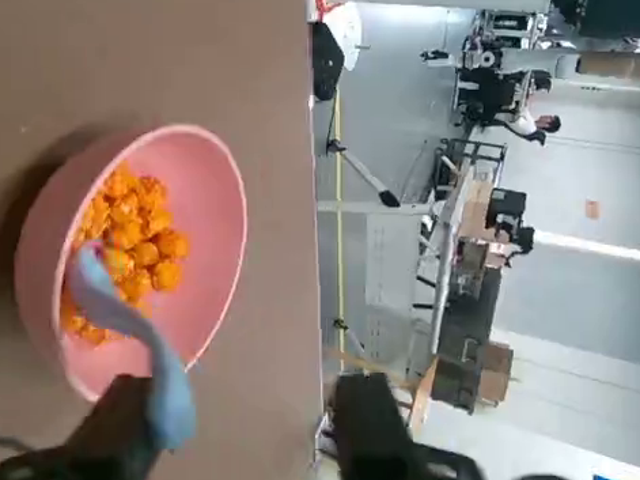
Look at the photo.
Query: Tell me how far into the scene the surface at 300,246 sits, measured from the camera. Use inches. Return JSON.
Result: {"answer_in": 22.1}
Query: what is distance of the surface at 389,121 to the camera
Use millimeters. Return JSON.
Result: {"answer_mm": 3942}
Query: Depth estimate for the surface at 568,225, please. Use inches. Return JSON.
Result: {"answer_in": 245.1}
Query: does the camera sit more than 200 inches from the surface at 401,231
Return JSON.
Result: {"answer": false}
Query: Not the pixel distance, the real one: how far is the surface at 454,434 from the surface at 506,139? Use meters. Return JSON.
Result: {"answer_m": 4.356}
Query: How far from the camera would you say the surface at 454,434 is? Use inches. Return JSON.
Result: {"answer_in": 156.0}
